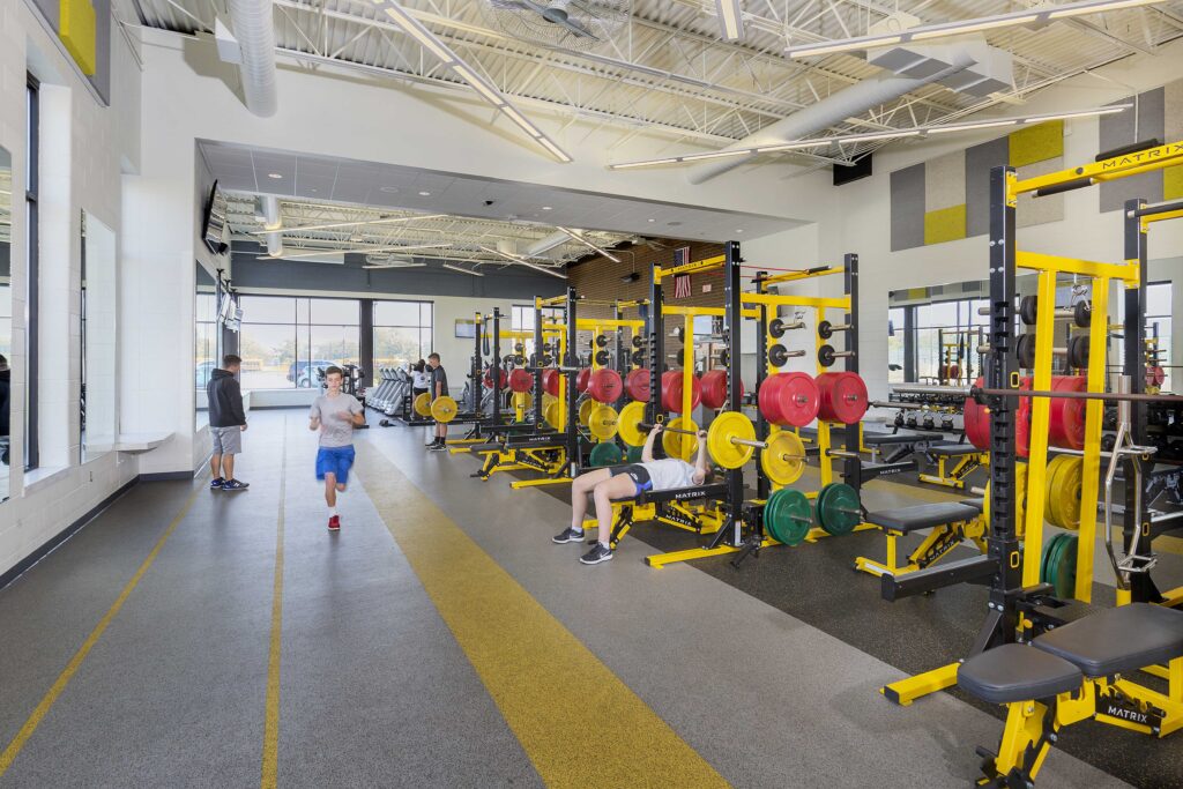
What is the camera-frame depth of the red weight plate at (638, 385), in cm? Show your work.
Edges: (639, 367), (639, 402)
Actual size across the view ≈ 32.5 cm
Apparent size = 402 - 367 = 35 px
Focal length ≈ 640 px
Distance from the camera = focal length × actual size / apparent size = 640 × 32.5 / 35 = 594.3 cm
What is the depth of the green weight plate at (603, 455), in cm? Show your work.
Edges: (590, 455), (623, 455)
Actual size across the view ≈ 31.6 cm
Apparent size = 623 - 590 = 33 px
Distance from the camera = focal length × actual size / apparent size = 640 × 31.6 / 33 = 612.8 cm
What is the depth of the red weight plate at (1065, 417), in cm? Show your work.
Edges: (1069, 375), (1066, 448)
Actual size across the view ≈ 35.7 cm
Apparent size = √((1069 - 1066)² + (448 - 375)²) = 73 px
Distance from the camera = focal length × actual size / apparent size = 640 × 35.7 / 73 = 313.0 cm
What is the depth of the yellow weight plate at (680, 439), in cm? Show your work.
Edges: (680, 417), (680, 459)
Actual size across the view ≈ 32.1 cm
Apparent size = 459 - 417 = 42 px
Distance from the camera = focal length × actual size / apparent size = 640 × 32.1 / 42 = 489.1 cm
